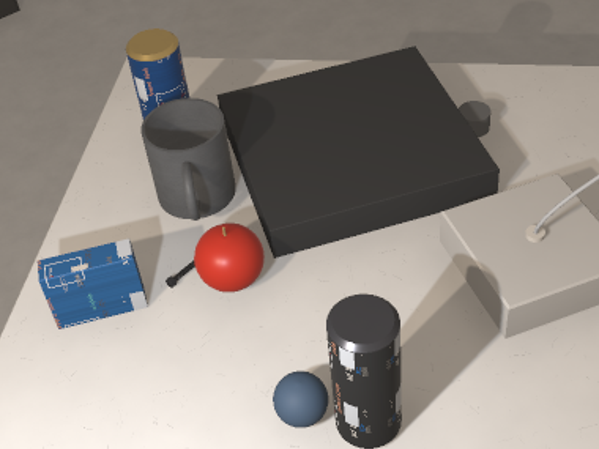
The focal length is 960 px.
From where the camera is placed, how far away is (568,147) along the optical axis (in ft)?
3.243

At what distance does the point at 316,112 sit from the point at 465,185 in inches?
7.13

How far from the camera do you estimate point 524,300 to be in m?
0.801

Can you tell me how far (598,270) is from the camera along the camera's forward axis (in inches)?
32.15

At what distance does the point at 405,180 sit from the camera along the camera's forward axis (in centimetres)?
91.8

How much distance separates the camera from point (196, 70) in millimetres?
1134

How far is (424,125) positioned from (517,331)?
24.9cm

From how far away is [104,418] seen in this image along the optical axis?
80.5 cm

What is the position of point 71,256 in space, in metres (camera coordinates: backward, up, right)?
(-0.843, -0.027, -0.200)

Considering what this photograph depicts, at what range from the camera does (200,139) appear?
38.77 inches

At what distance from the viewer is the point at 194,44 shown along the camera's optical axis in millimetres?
2380

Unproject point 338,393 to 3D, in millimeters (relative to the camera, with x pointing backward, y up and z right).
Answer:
(-725, -126, 29)

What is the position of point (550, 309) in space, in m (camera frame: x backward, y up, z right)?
(-0.820, -0.072, 0.214)

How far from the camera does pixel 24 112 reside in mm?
2243
